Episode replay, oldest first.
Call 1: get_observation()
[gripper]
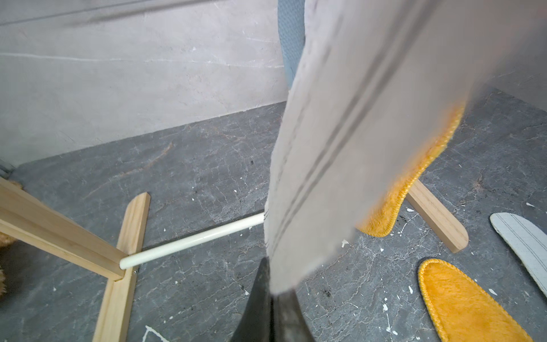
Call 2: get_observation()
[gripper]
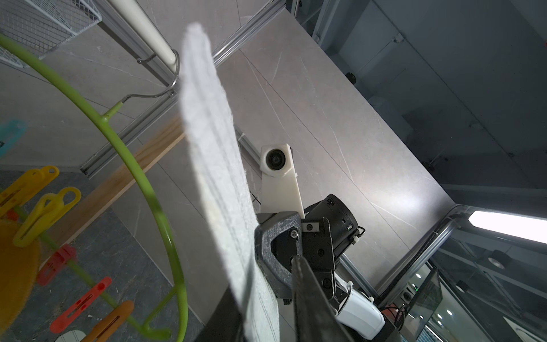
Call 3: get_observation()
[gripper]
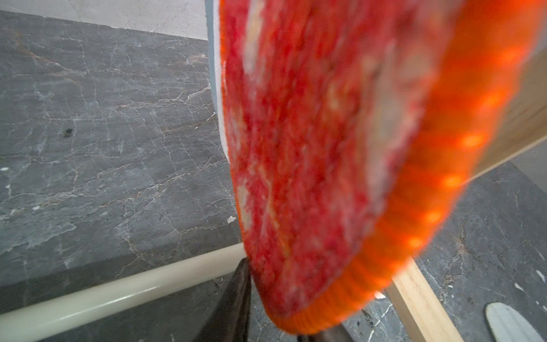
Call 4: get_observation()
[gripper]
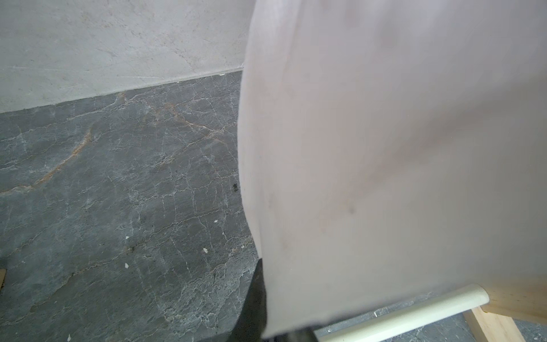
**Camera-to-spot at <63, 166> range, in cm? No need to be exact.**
roughly 22 cm

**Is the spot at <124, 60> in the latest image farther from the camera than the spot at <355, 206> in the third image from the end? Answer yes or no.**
no

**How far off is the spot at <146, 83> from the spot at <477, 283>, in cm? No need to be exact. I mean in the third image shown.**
roughly 36 cm

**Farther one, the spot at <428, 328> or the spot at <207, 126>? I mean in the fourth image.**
the spot at <207, 126>

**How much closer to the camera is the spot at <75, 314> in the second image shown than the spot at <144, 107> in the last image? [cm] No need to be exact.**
8 cm

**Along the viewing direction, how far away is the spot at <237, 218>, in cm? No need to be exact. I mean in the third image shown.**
roughly 15 cm

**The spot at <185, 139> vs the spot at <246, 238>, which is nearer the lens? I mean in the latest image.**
the spot at <246, 238>

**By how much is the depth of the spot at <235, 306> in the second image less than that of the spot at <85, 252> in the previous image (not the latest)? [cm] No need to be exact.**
4 cm

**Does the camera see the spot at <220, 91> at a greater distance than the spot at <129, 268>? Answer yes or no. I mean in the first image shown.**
yes

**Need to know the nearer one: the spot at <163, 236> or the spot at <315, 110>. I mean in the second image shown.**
the spot at <163, 236>

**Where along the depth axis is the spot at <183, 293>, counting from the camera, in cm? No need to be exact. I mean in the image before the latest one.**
roughly 11 cm

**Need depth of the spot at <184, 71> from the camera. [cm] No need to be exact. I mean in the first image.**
roughly 42 cm

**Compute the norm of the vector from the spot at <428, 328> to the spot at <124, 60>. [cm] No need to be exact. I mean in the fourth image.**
roughly 44 cm

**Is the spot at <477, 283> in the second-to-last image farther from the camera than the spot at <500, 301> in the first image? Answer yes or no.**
no

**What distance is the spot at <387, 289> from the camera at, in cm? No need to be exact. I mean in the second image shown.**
roughly 65 cm

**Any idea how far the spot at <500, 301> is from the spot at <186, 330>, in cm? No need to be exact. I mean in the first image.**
roughly 34 cm

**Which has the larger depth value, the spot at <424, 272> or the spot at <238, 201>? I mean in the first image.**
the spot at <238, 201>

